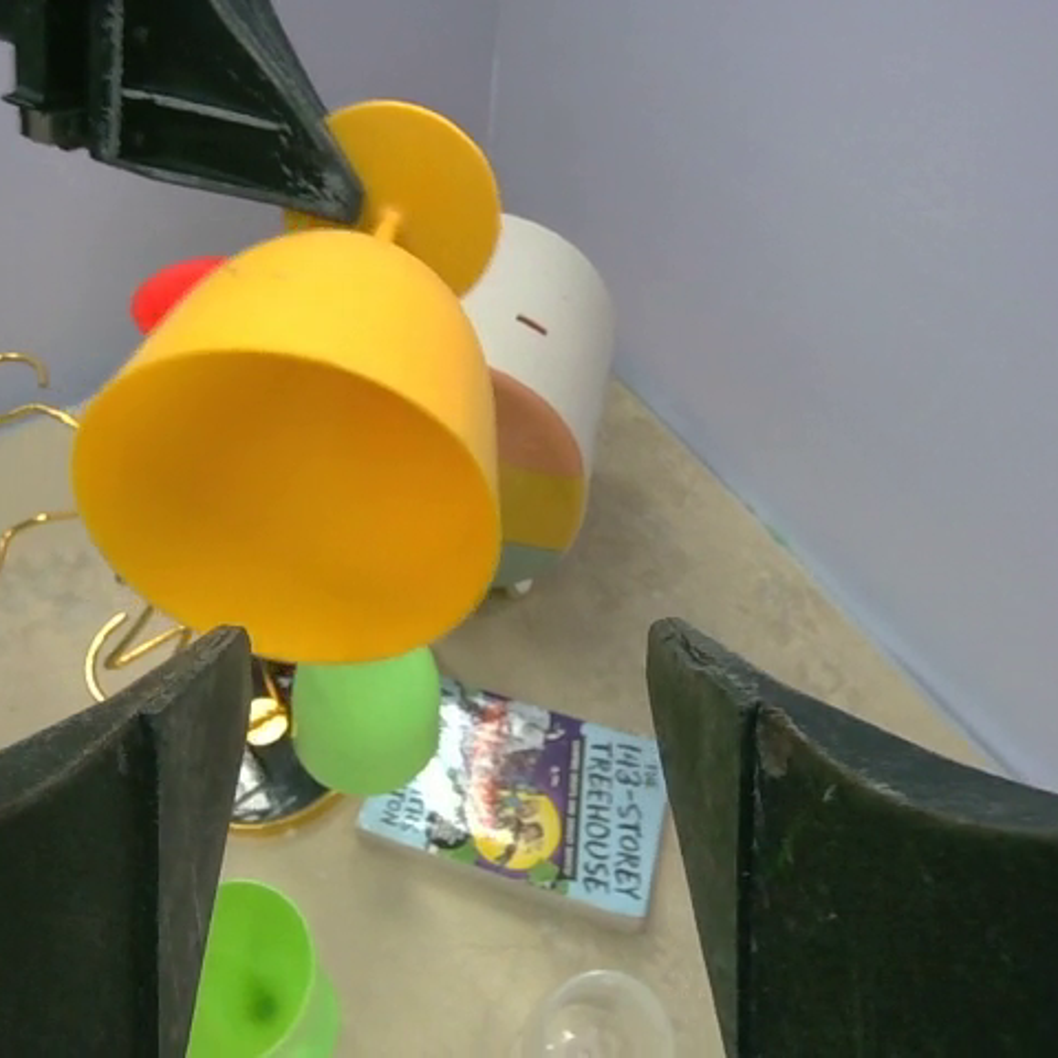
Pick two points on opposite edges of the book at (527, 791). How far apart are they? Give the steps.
True size ≈ 12.8 cm
Edges: (497, 879), (556, 713)
Size in the image = sqrt((556 - 497)^2 + (879 - 713)^2) = 176 px
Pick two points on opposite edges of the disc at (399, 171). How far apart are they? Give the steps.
True size ≈ 6.5 cm
Edges: (329, 125), (496, 236)
Size in the image = sqrt((496 - 329)^2 + (236 - 125)^2) = 201 px
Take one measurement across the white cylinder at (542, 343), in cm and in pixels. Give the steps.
True size ≈ 23.7 cm
Edges: (529, 221), (564, 549)
Size in the image = sqrt((564 - 529)^2 + (549 - 221)^2) = 330 px
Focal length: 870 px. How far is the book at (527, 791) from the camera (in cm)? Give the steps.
Distance = focal length * true size / size in the image = 870 * 12.8 / 176 = 63.3 cm
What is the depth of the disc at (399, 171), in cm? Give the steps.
Distance = focal length * true size / size in the image = 870 * 6.5 / 201 = 28.1 cm
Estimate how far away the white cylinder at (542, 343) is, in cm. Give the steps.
Distance = focal length * true size / size in the image = 870 * 23.7 / 330 = 62.5 cm
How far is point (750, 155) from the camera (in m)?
0.66
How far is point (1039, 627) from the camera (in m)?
0.59
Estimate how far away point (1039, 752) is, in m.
0.63
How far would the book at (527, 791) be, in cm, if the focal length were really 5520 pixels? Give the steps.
Distance = focal length * true size / size in the image = 5520 * 12.8 / 176 = 401.5 cm
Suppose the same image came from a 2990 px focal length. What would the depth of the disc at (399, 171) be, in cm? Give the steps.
Distance = focal length * true size / size in the image = 2990 * 6.5 / 201 = 96.7 cm
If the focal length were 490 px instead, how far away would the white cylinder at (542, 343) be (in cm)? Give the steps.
Distance = focal length * true size / size in the image = 490 * 23.7 / 330 = 35.2 cm
